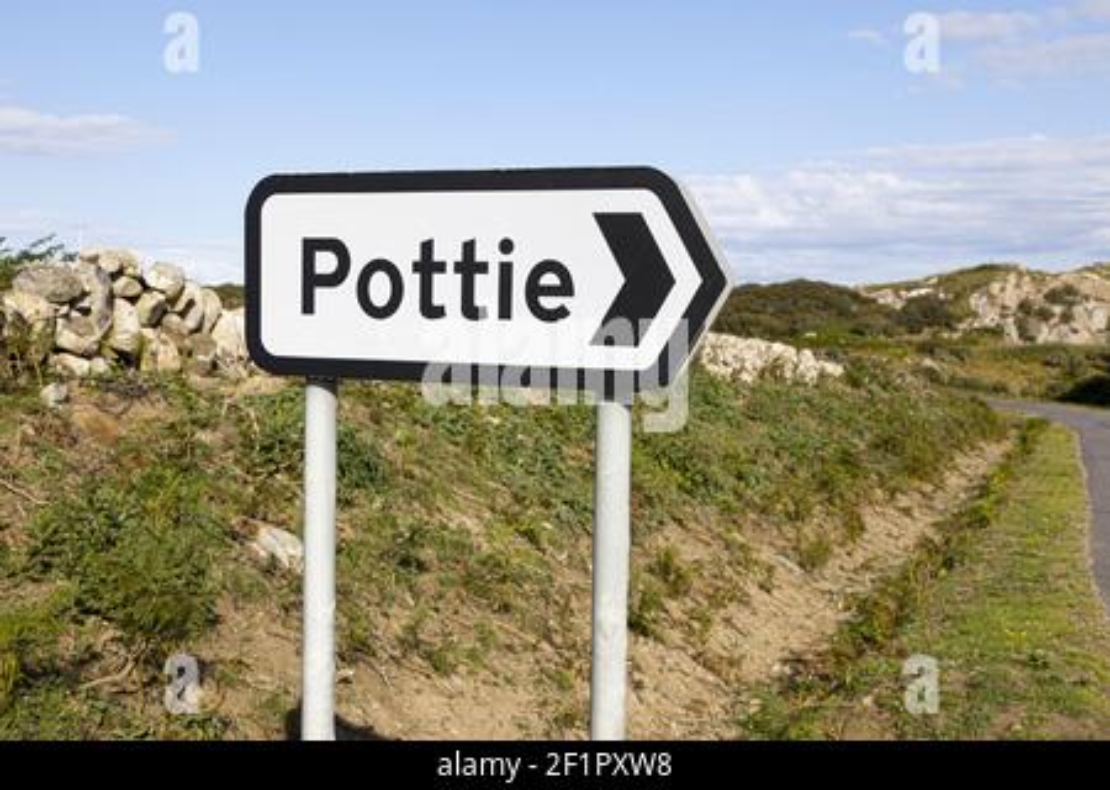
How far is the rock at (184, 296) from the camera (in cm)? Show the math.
Edges: (196, 283), (175, 313)
Physical size ≈ 31.7 cm
Size in pixels = √((196 - 175)² + (313 - 283)²) = 37 px
Focal length ≈ 1160 px
Distance = focal length × physical size / size in pixels = 1160 × 31.7 / 37 = 993.8 cm
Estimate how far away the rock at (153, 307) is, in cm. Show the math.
Edges: (151, 291), (151, 327)
Physical size ≈ 30.0 cm
Size in pixels = 327 - 291 = 36 px
Distance = focal length × physical size / size in pixels = 1160 × 30.0 / 36 = 966.7 cm
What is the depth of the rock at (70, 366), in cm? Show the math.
Edges: (49, 359), (91, 371)
Physical size ≈ 31.7 cm
Size in pixels = √((91 - 49)² + (371 - 359)²) = 44 px
Distance = focal length × physical size / size in pixels = 1160 × 31.7 / 44 = 835.7 cm
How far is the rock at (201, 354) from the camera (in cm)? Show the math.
Edges: (201, 333), (203, 375)
Physical size ≈ 36.1 cm
Size in pixels = √((203 - 201)² + (375 - 333)²) = 42 px
Distance = focal length × physical size / size in pixels = 1160 × 36.1 / 42 = 997.0 cm
